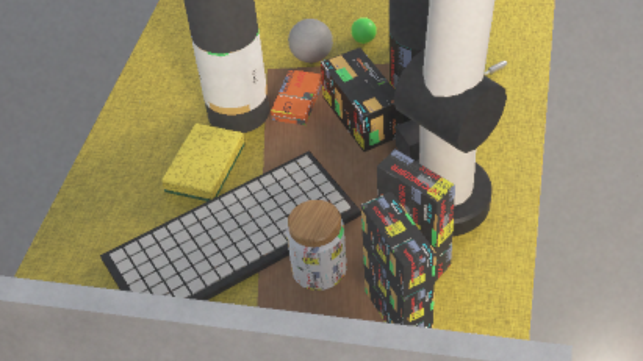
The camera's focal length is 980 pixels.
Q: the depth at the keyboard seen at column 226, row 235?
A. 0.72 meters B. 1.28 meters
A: B
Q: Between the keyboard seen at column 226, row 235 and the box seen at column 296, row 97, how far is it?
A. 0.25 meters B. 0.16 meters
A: A
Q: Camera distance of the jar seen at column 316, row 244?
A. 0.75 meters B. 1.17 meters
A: B
